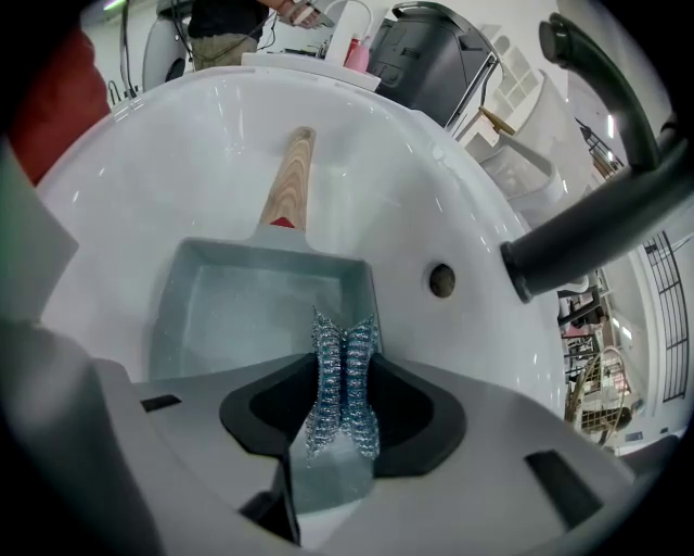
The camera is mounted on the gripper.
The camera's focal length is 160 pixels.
<question>How far away from the viewer does the grey square pan @ [251, 316] sit?
[a] 12.7 cm
[b] 5.9 cm</question>
<answer>[a] 12.7 cm</answer>
<question>Checking: how far is the wooden handle @ [287, 179] from my camera right now?
[a] 2.8 cm
[b] 6.2 cm
[c] 29.0 cm
[d] 13.4 cm</question>
<answer>[d] 13.4 cm</answer>
<question>Is the spot at [325, 241] less than 8 cm out from the lens?
[a] Yes
[b] No</question>
<answer>[b] No</answer>
